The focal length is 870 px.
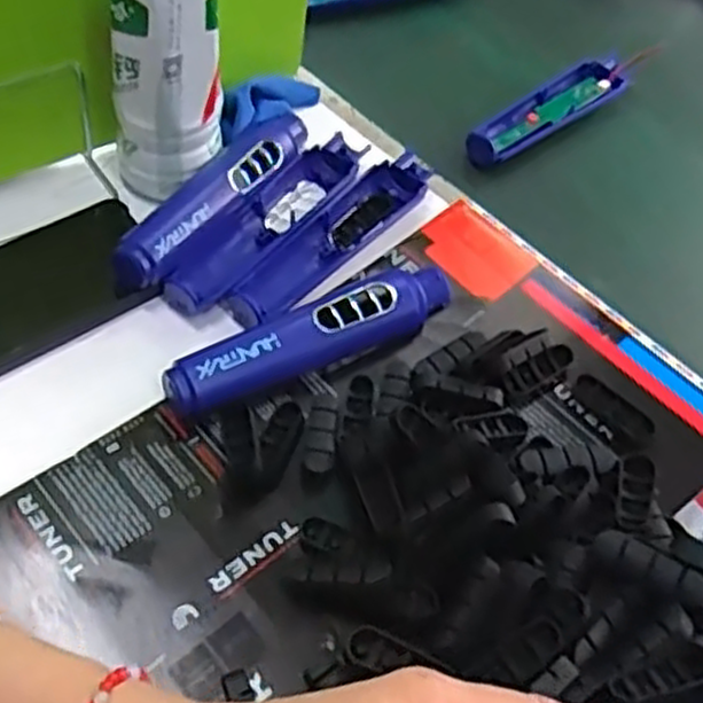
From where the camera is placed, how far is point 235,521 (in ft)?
1.396

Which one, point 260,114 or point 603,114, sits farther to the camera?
point 603,114

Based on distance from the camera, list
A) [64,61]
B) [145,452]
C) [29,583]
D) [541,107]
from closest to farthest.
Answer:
1. [29,583]
2. [145,452]
3. [64,61]
4. [541,107]

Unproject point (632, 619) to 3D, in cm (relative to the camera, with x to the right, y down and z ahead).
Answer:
(11.9, 11.4, 38.7)

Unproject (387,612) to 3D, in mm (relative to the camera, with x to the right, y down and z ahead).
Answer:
(15, 114, 393)

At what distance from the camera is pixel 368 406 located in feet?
1.540

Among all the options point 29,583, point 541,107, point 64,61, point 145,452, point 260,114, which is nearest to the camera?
point 29,583

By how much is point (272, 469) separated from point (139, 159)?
21.2 centimetres

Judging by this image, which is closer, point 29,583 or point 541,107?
point 29,583

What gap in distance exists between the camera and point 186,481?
434 mm

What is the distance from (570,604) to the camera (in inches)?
14.96

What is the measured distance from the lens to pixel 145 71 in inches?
18.18

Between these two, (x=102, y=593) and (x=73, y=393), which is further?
(x=73, y=393)

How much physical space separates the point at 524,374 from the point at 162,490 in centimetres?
20.2

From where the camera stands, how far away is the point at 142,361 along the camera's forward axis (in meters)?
0.469

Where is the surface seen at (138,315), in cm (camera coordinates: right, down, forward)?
(-12.0, -2.0, 48.5)

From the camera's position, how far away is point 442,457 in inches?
16.91

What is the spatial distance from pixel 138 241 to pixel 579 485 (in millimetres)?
263

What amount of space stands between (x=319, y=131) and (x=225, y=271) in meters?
0.166

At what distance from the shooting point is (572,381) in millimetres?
498

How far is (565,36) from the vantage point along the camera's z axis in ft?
2.668

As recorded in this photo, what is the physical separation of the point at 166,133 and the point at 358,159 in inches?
5.13

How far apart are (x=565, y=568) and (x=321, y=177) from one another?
0.955ft
